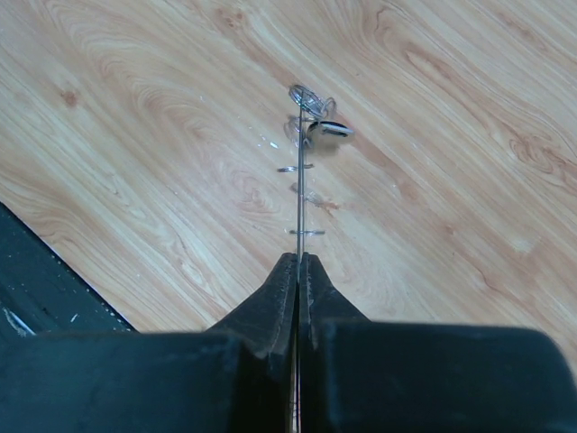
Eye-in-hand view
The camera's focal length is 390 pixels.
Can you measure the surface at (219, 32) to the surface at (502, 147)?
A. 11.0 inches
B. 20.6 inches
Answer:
A
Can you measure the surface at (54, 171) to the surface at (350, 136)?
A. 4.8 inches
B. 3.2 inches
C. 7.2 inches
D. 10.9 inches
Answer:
D
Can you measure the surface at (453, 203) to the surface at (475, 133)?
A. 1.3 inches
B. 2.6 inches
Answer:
B
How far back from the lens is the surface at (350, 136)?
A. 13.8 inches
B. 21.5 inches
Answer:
A
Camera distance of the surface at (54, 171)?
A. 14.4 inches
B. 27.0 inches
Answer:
A
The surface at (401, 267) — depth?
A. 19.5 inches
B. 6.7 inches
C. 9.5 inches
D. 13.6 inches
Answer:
D
